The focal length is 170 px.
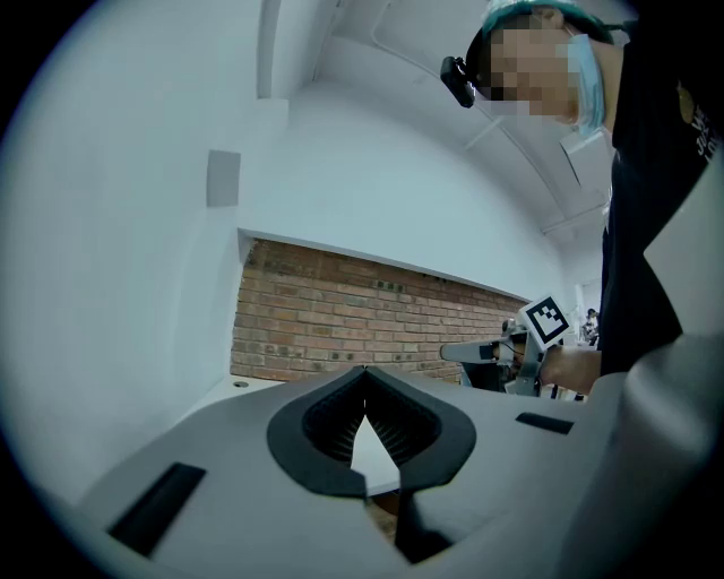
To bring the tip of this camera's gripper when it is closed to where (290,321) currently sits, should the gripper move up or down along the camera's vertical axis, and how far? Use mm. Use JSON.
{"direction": "down", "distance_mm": 125}

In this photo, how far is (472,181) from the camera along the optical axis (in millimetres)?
1341

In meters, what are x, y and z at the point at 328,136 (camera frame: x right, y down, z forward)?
(-0.210, -0.934, 0.860)

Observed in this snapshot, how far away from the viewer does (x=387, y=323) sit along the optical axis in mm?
965

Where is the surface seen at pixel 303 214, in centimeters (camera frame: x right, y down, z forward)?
(-27.3, -33.2, 74.2)

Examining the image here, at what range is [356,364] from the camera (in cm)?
86.3

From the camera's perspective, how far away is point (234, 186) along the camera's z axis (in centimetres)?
53.3

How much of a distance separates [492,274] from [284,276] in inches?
58.72

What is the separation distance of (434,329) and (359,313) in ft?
1.798

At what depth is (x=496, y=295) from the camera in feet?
4.607

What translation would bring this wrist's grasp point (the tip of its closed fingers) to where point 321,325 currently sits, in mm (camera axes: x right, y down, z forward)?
(-212, 148, 729)

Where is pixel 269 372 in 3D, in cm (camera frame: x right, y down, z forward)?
(-44.3, 42.0, 71.1)

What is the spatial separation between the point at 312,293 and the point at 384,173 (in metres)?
0.840

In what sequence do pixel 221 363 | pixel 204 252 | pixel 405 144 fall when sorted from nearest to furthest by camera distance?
1. pixel 204 252
2. pixel 221 363
3. pixel 405 144

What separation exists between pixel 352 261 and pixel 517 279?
1.662 metres

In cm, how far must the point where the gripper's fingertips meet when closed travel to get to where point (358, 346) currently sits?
82.0

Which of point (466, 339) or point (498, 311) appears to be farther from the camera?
point (498, 311)

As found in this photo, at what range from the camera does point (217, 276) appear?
547 mm

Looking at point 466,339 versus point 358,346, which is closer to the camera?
point 358,346

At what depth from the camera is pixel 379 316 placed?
95.6cm

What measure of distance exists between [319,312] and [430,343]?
0.733 m

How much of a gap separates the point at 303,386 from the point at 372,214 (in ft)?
2.977

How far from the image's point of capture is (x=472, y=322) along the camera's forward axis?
1.221m

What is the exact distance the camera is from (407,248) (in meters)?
0.916

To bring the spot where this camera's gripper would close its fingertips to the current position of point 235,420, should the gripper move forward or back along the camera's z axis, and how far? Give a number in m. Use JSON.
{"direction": "back", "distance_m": 0.065}

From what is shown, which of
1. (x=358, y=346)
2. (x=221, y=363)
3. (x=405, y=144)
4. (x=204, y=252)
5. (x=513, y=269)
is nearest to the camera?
(x=204, y=252)

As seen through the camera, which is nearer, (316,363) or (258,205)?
(258,205)
